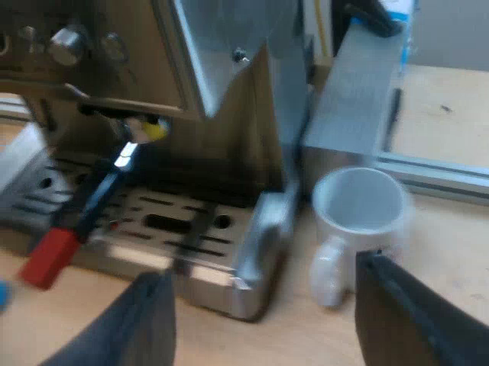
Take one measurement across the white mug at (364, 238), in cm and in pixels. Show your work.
True size ~ 7.8 cm
Edge pixels: (317, 237), (404, 239)
Apparent size = sqrt((404 - 317)**2 + (239 - 237)**2) = 87 px
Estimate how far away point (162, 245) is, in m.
0.46
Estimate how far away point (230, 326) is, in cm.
45.1
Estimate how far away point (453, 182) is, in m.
0.51
